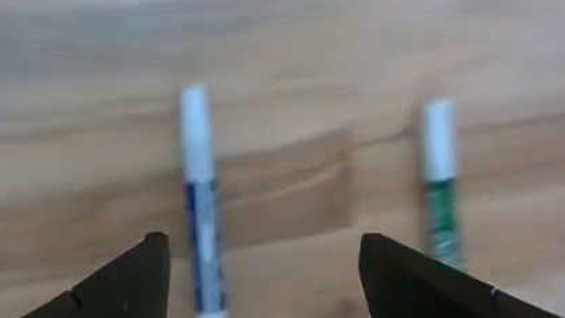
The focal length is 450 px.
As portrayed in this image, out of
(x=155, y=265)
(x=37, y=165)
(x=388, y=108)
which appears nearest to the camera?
(x=155, y=265)

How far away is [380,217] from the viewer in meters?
0.182

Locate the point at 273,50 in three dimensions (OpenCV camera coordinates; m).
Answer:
(-0.004, -0.037, 0.154)

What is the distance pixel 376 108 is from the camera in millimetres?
172

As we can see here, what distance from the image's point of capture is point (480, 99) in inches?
7.37

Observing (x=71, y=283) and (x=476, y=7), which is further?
(x=476, y=7)

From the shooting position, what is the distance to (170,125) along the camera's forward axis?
0.146 metres

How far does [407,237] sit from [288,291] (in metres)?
0.054

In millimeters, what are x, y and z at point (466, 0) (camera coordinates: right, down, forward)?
(68, -59, 176)

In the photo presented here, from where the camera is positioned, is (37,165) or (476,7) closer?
(37,165)

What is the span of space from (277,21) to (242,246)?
0.264ft

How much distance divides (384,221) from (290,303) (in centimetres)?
5.0

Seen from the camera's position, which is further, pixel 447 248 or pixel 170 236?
pixel 447 248

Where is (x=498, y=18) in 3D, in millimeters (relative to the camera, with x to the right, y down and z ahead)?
(82, -54, 183)

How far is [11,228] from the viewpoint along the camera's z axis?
0.134 metres

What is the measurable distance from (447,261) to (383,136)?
6.1cm

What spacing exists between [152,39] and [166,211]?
58mm

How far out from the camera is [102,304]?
65mm

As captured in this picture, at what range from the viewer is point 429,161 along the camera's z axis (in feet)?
0.589

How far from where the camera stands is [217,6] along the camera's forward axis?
0.144 metres

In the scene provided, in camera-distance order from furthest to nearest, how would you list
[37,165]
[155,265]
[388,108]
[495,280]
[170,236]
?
[495,280] → [388,108] → [170,236] → [37,165] → [155,265]

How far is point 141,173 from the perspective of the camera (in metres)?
0.145

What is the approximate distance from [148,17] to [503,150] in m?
0.151
